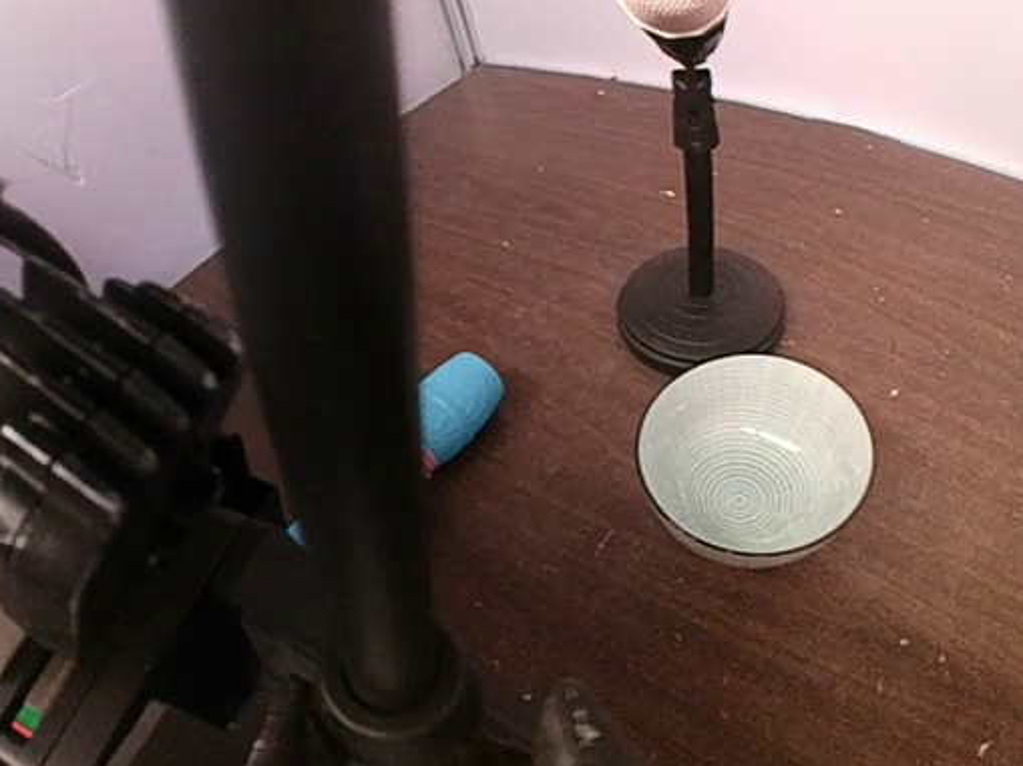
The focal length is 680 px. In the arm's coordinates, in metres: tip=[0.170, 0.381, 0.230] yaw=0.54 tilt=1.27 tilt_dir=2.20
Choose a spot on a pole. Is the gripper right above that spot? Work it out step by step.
Pole: pixel (302, 272)
Spot straight below the gripper: (422, 711)
Gap right in the image ≈ 0.017 m, ignoring height (the point only appears left of the landing spot because of the viewpoint)
Gap up in the image ≈ 0.001 m
Image right, in the arm's axes = (cos(yaw), sin(yaw)) = (cos(0.54), sin(0.54)) = (0.858, 0.514)
Image up, in the arm's axes = (-sin(yaw), cos(yaw)) = (-0.514, 0.858)
Move = gap right × image right + gap up × image up = 0.017 × (0.858, 0.514) + 0.001 × (-0.514, 0.858) = (0.014, 0.010) m
Goal = tip + move = (0.170, 0.381) + (0.014, 0.010) = (0.184, 0.391) m
Distance to move = √(0.014² + 0.010²) = 0.017 m
Lined up (within 0.02 m)? 0.017 < 0.02, so yes
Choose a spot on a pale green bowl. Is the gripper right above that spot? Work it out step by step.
Pale green bowl: pixel (754, 457)
Spot straight below the gripper: (422, 711)
Gap right in the image ≈ 0.118 m
Gap up in the image ≈ 0.160 m
Image right, in the arm's axes = (cos(yaw), sin(yaw)) = (cos(0.54), sin(0.54)) = (0.858, 0.514)
Image up, in the arm's axes = (-sin(yaw), cos(yaw)) = (-0.514, 0.858)
Move = gap right × image right + gap up × image up = 0.118 × (0.858, 0.514) + 0.160 × (-0.514, 0.858) = (0.019, 0.198) m
Goal = tip + move = (0.170, 0.381) + (0.019, 0.198) = (0.189, 0.579) m
Distance to move = √(0.019² + 0.198²) = 0.199 m
Lined up (within 0.02 m)? 0.199 ≥ 0.02, so no
